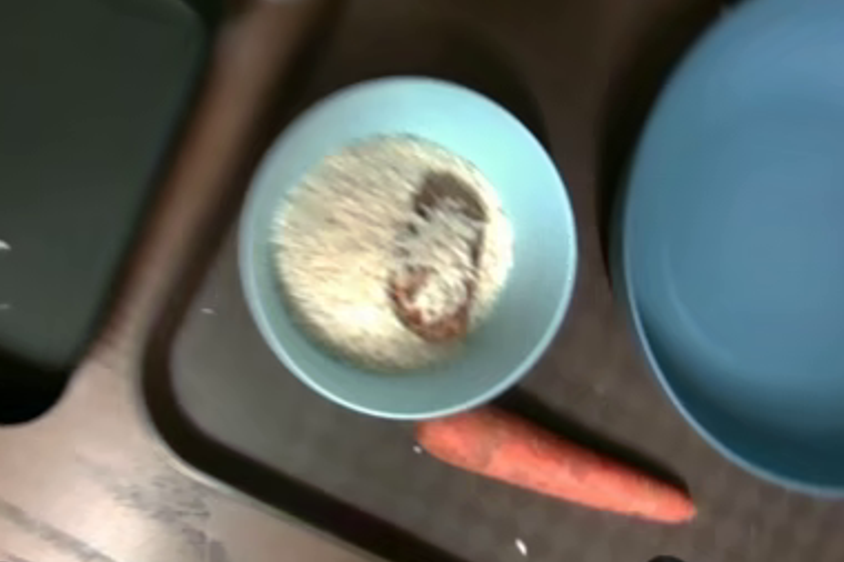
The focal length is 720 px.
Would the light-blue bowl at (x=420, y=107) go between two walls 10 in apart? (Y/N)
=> Y
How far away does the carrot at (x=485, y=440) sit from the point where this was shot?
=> 11.2 in
